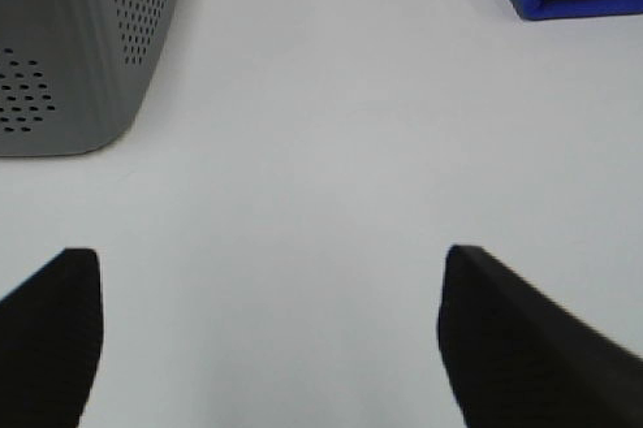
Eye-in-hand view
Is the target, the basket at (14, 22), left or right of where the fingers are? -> left
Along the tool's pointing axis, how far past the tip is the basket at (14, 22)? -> 23.9cm
